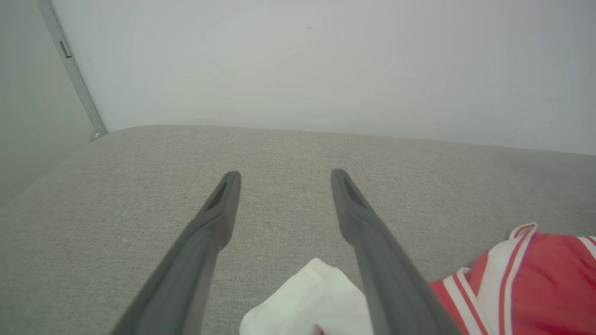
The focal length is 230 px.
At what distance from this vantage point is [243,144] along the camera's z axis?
1.209 ft

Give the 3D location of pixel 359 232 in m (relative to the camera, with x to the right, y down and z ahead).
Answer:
(0.021, 0.023, 0.074)

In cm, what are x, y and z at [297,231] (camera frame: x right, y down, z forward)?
(0.2, 7.1, 22.8)

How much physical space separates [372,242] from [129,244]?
0.235 meters

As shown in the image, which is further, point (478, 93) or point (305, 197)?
point (478, 93)

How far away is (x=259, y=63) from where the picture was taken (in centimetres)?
51.0

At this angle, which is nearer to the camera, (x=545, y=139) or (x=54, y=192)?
(x=54, y=192)

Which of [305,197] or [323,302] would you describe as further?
[305,197]

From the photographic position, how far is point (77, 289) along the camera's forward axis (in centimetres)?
17.6

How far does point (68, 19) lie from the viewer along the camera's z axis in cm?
46.4

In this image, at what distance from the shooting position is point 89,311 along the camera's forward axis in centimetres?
16.4

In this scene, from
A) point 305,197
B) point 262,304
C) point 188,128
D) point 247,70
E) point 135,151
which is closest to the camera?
point 262,304

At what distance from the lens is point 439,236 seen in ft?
0.754

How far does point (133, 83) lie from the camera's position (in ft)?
1.797

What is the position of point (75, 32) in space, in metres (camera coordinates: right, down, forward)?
(-0.491, -0.288, 0.481)

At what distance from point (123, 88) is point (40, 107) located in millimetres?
165

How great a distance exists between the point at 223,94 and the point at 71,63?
0.356m

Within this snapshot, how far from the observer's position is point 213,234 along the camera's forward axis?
7.5cm

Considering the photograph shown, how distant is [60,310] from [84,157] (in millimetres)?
249

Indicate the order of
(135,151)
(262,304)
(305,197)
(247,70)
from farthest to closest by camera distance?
1. (247,70)
2. (135,151)
3. (305,197)
4. (262,304)

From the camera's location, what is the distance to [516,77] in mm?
500

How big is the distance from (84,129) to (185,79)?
30.0 cm

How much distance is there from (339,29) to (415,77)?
0.204m
